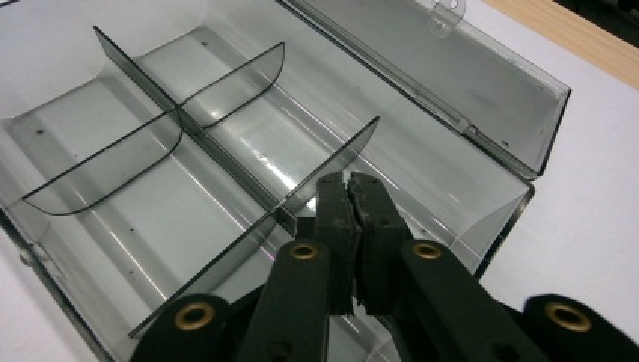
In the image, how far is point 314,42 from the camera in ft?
0.633

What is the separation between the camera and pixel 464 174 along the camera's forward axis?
0.163 m

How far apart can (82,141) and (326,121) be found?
0.112 meters

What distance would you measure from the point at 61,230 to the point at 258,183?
0.259ft

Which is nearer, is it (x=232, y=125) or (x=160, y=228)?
(x=160, y=228)

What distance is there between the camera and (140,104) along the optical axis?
0.514ft

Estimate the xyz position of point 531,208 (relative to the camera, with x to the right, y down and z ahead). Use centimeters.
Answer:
(10.4, 1.4, 16.0)

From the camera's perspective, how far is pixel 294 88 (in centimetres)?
17.3

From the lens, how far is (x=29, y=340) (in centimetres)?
11.0

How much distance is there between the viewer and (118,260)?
123mm

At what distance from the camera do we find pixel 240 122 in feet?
0.522

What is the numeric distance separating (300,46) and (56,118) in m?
0.127

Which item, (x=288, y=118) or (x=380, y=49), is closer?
(x=288, y=118)

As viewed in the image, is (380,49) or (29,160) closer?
(29,160)

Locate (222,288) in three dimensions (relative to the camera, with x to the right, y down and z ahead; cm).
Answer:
(-3.7, 4.1, 12.4)

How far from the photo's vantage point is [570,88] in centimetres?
20.4

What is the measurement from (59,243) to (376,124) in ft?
0.444

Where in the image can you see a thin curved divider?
[332,171]
